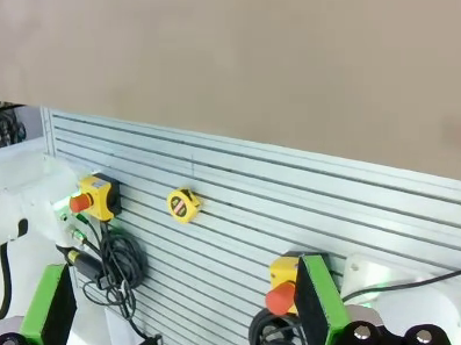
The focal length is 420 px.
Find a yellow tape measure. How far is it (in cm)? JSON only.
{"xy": [184, 205], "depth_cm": 73.8}
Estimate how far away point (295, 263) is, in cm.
57.4
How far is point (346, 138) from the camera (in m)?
0.374
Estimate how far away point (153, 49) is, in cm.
51.9
